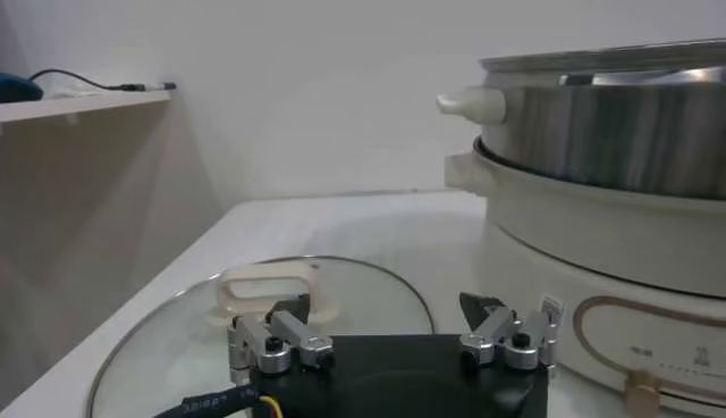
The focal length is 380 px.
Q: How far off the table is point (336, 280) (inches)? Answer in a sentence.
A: Relative to the table, the height of point (336, 280) is 0.0 in.
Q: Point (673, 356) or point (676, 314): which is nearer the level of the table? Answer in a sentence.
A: Of point (673, 356) and point (676, 314), point (673, 356) is lower.
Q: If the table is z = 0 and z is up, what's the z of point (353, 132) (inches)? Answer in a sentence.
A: Relative to the table, the height of point (353, 132) is 4.5 in.
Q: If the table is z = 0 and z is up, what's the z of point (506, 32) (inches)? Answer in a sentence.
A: Relative to the table, the height of point (506, 32) is 10.0 in.
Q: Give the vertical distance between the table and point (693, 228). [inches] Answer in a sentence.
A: Relative to the table, the height of point (693, 228) is 5.2 in.
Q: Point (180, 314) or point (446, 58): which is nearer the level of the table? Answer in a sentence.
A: Of point (180, 314) and point (446, 58), point (180, 314) is lower.
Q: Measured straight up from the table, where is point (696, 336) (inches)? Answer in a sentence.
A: Measured up from the table, point (696, 336) is at 2.8 in.
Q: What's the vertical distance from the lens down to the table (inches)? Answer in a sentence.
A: The camera is 8.7 in above the table.
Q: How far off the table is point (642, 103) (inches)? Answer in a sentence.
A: Point (642, 103) is 7.6 in above the table.
